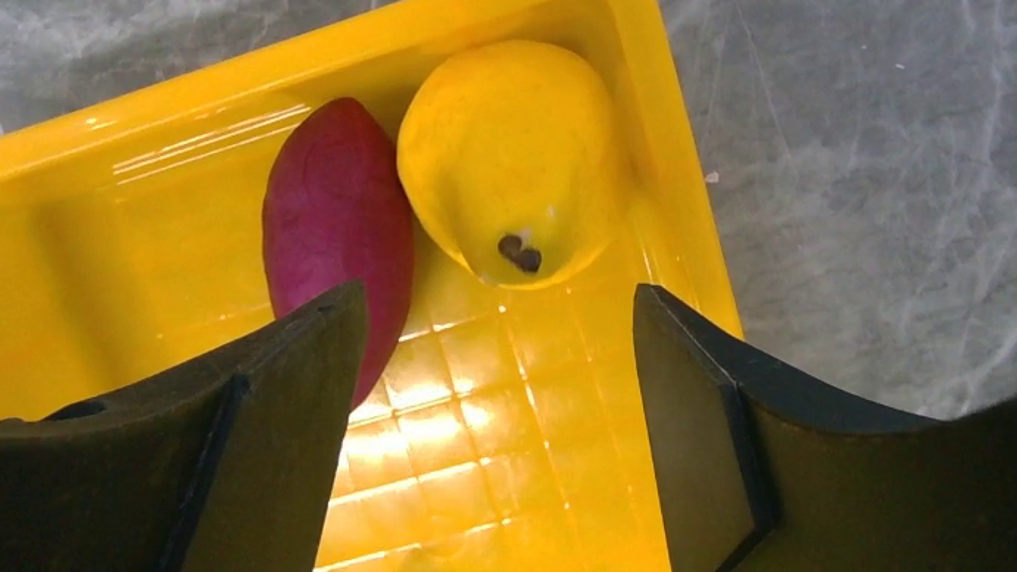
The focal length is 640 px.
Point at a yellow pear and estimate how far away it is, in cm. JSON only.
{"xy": [511, 161], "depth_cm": 15.6}
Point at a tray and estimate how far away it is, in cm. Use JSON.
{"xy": [78, 263], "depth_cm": 23.8}
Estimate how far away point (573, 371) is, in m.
0.242
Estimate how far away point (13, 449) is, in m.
0.046
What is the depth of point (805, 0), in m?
0.221
